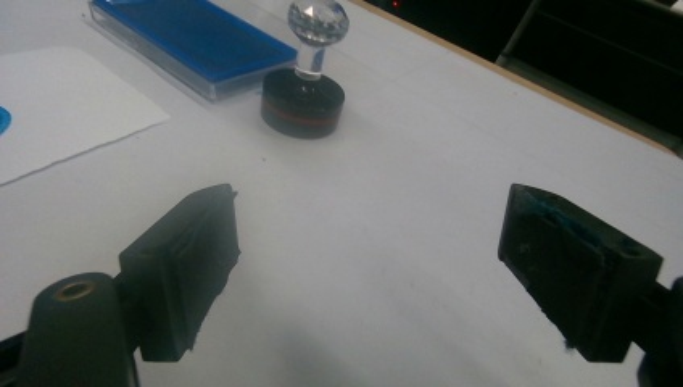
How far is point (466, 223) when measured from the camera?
8.01 inches

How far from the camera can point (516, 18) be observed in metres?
1.456

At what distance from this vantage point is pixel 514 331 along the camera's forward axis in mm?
159

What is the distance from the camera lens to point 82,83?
0.680 feet

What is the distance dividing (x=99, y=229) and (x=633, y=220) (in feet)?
1.092

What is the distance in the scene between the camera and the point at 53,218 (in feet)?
0.462

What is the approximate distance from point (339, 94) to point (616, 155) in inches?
11.08

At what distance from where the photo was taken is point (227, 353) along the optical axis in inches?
4.78

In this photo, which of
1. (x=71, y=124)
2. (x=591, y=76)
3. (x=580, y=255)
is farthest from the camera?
(x=591, y=76)

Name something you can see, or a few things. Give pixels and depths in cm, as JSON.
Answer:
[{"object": "stamp", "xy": [303, 86], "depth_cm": 21.4}]

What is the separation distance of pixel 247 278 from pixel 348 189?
0.259ft

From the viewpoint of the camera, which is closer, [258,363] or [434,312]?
[258,363]

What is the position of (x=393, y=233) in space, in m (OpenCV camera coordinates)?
(0.028, 0.021, 0.183)

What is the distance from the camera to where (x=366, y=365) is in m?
0.131

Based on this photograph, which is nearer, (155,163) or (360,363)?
(360,363)

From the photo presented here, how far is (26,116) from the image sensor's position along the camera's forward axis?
177 millimetres

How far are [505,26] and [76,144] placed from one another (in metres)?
1.721

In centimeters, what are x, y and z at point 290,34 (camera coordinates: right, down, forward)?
(-4.9, -15.4, 33.8)
